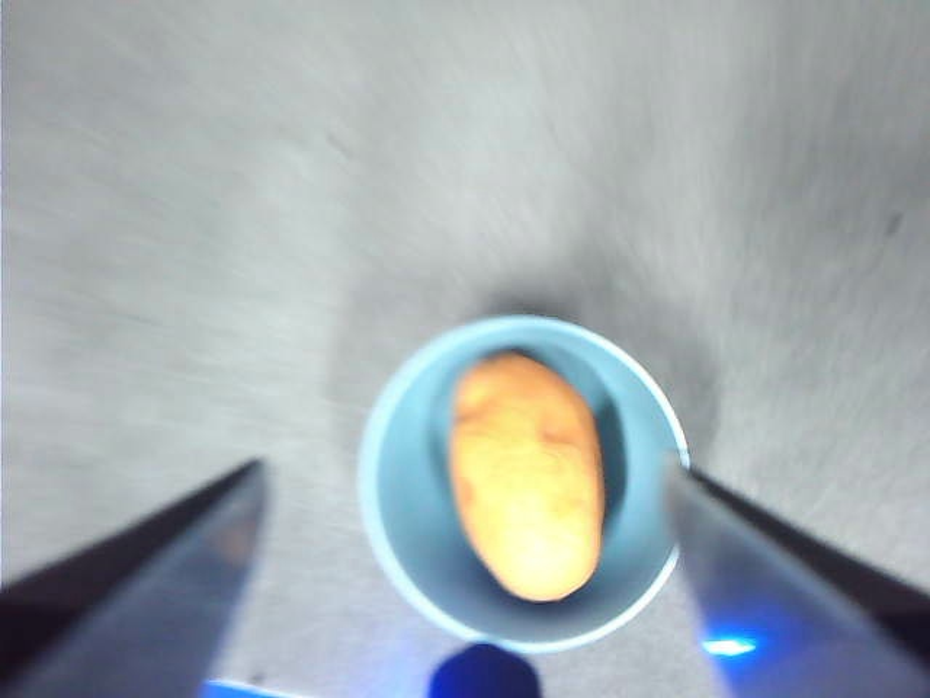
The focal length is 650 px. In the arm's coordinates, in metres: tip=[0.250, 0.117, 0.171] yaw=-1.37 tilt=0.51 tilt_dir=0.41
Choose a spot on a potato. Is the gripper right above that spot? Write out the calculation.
Potato: pixel (528, 476)
Where the gripper would land: (507, 455)
Offset right in the picture ~ 0.008 m
Offset up in the picture ~ -0.008 m
Picture right, in the arm's axes = (cos(yaw), sin(yaw)) = (cos(-1.37), sin(-1.37)) = (0.199, -0.980)
Picture up, in the arm's axes = (-sin(yaw), cos(yaw)) = (0.980, 0.199)
Move = offset right * picture right + offset up * picture up = 0.008 * (0.199, -0.980) + (-0.008) * (0.980, 0.199) = (-0.006, -0.009) m
Target = tip + move = (0.250, 0.117) + (-0.006, -0.009) = (0.244, 0.108) m
Distance to move = sqrt((-0.006)**2 + (-0.009)**2) = 0.011 m
Lined up (within 0.02 m)? 0.011 < 0.02, so yes
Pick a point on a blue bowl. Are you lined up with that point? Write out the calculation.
Blue bowl: pixel (413, 540)
Where the gripper would land: (507, 455)
Offset right in the picture ~ -0.039 m
Offset up in the picture ~ -0.034 m
Picture right, in the arm's axes = (cos(yaw), sin(yaw)) = (cos(-1.37), sin(-1.37)) = (0.199, -0.980)
Picture up, in the arm's axes = (-sin(yaw), cos(yaw)) = (0.980, 0.199)
Move = offset right * picture right + offset up * picture up = -0.039 * (0.199, -0.980) + (-0.034) * (0.980, 0.199) = (-0.041, 0.031) m
Target = tip + move = (0.250, 0.117) + (-0.041, 0.031) = (0.209, 0.148) m
Distance to move = sqrt((-0.041)**2 + 0.031**2) = 0.051 m
Lined up (within 0.02 m)? 0.051 >= 0.02, so no
